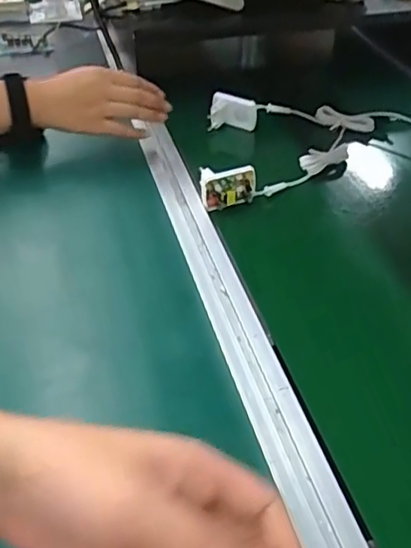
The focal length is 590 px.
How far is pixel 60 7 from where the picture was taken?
1074mm

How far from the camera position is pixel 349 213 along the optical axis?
71.5 centimetres

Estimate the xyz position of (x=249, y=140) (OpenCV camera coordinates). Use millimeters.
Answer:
(59, -177, 791)

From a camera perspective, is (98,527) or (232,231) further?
(232,231)

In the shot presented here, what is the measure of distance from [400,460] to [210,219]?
0.467 m

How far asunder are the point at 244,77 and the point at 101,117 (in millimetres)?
655

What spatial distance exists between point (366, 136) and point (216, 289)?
0.375m

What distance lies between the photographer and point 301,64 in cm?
124.5

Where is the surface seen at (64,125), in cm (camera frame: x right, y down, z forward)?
(-16.3, -17.2, 69.3)

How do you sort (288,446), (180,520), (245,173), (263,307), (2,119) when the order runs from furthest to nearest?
(263,307)
(2,119)
(245,173)
(288,446)
(180,520)

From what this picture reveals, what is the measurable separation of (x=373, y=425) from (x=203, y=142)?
458 millimetres

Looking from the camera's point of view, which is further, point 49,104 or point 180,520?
point 49,104

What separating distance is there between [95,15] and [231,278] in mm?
577

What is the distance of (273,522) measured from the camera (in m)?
0.264

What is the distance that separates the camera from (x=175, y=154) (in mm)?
726

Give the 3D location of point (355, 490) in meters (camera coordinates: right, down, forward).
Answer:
(0.215, 0.311, 0.847)

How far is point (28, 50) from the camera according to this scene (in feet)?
3.054

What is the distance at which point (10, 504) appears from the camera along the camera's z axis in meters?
0.258

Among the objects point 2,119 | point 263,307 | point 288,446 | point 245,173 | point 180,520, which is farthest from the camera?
point 263,307

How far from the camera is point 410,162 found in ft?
2.505

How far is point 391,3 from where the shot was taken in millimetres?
929

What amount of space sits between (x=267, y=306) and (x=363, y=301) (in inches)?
5.06

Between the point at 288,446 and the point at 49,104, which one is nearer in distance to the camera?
the point at 288,446
